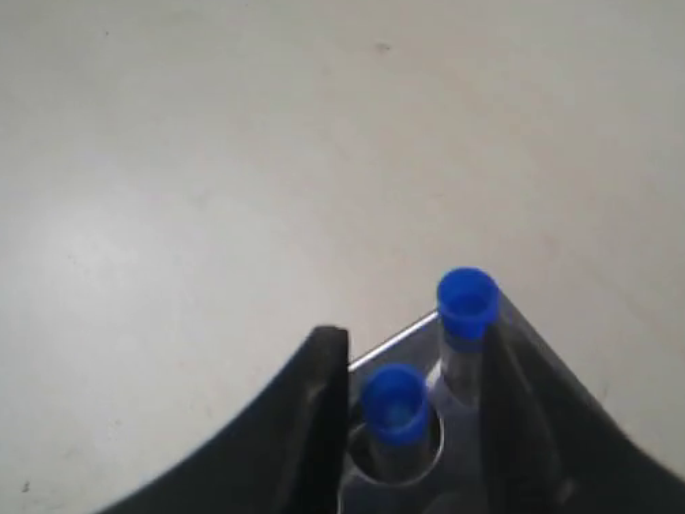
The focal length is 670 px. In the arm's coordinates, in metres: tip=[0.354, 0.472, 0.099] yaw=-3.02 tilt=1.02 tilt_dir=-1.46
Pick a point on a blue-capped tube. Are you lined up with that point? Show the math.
Blue-capped tube: pixel (469, 296)
Going straight down, the gripper lands at: (416, 383)
Error right in the picture: about 0.010 m
Error up in the picture: about 0.015 m
Picture right, in the arm's axes = (cos(yaw), sin(yaw)) = (cos(-3.02), sin(-3.02)) = (-0.993, -0.121)
Picture up, in the arm's axes = (-sin(yaw), cos(yaw)) = (0.121, -0.993)
Move = error right * picture right + error up * picture up = 0.010 * (-0.993, -0.121) + 0.015 * (0.121, -0.993) = (-0.008, -0.016) m
New position = tip + move = (0.354, 0.472) + (-0.008, -0.016) = (0.346, 0.456) m
Length of the move = sqrt((-0.008)^2 + (-0.016)^2) = 0.018 m
Lined up (within 0.02 m)? 0.018 < 0.02, so yes
